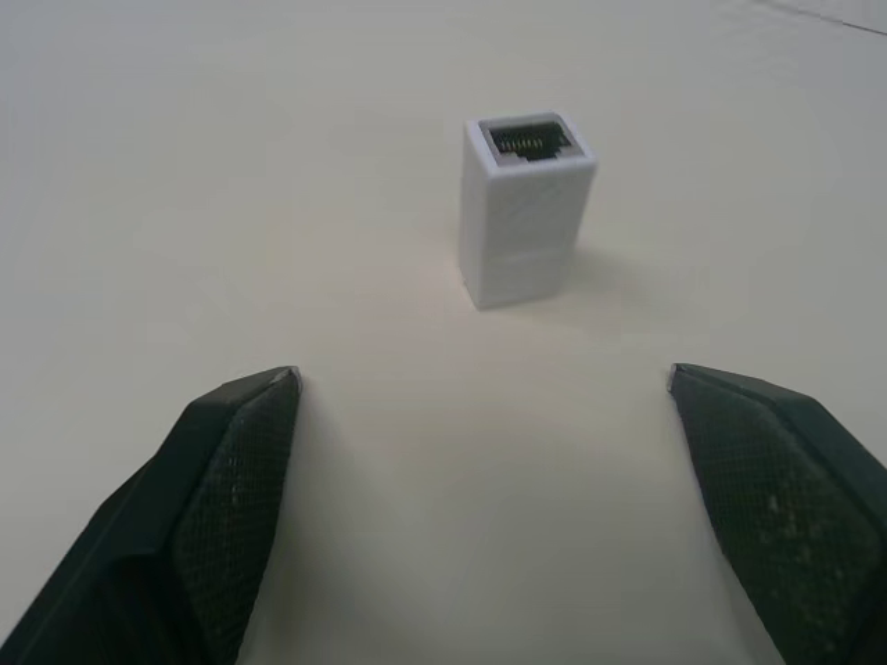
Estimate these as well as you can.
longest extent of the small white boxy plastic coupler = 0.037 m.
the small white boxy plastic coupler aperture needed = 0.023 m.
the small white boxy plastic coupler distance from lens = 0.096 m.
